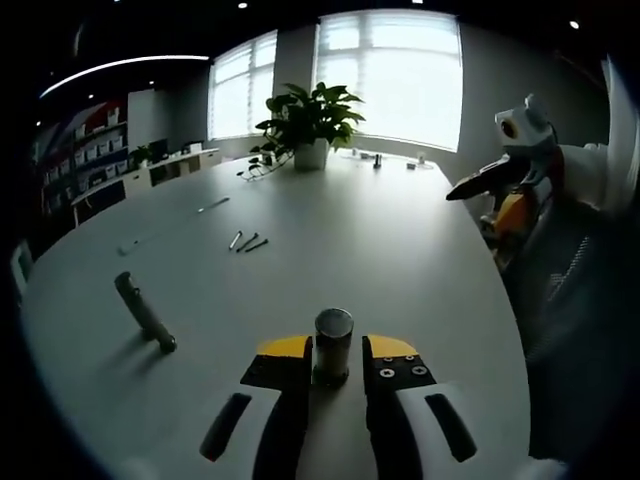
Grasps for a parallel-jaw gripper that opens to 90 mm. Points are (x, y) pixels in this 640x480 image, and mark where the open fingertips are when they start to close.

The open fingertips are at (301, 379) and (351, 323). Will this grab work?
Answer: Yes

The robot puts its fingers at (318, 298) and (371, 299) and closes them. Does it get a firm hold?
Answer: No

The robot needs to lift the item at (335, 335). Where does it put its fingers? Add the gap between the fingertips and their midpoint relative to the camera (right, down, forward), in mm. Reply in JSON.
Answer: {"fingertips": [[298, 349], [364, 354]], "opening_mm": 41, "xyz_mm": [-1, 66, 117]}

